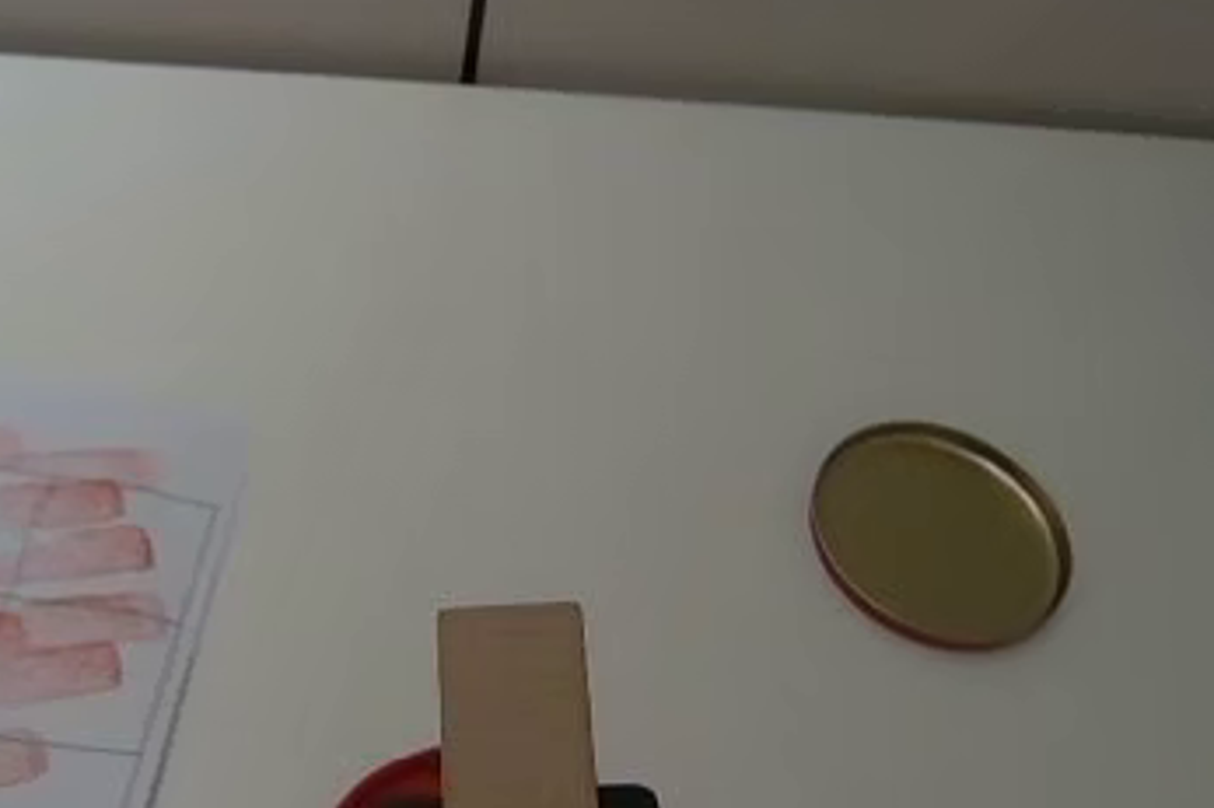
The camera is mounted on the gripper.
The brass-coloured disc at <946, 540> — how wide is it in reality? Answer: 6.8 cm
The brass-coloured disc at <946, 540> from the stamp at <512, 792>, distance? Answer: 21.4 cm
Okay, the stamp at <512, 792> versus the brass-coloured disc at <946, 540>: which one's closer to the camera? Answer: the stamp
